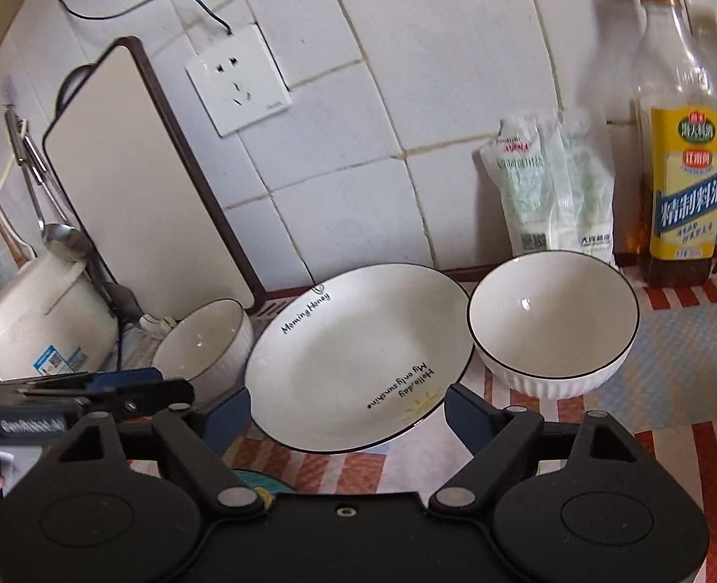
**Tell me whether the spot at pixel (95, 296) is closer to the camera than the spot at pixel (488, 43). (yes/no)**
No.

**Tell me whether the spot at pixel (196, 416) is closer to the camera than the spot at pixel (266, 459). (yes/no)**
Yes.

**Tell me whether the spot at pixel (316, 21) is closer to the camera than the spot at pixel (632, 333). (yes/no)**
No.

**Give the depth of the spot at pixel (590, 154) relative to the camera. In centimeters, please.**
25.2

